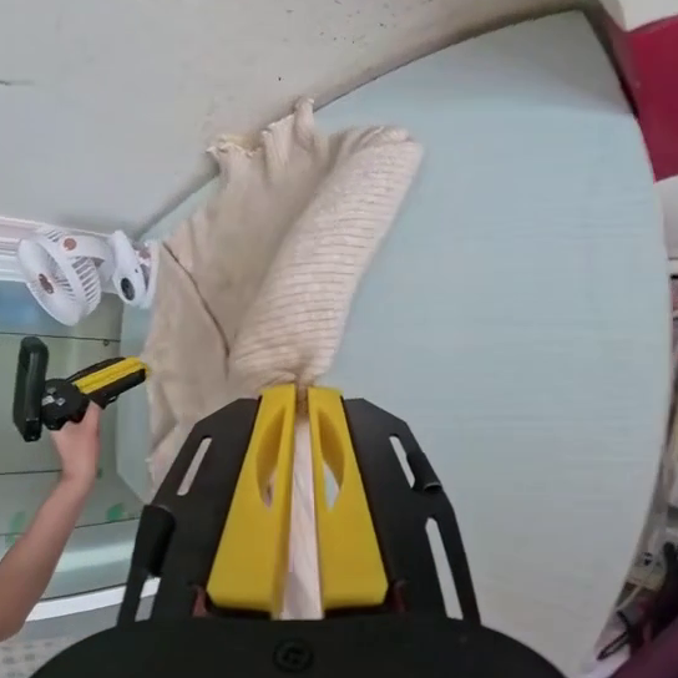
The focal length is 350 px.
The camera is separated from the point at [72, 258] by 15.7 inches.
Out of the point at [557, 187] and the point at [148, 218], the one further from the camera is the point at [148, 218].
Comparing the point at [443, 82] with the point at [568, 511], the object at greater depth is the point at [443, 82].
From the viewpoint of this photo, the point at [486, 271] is 8.1 inches away.
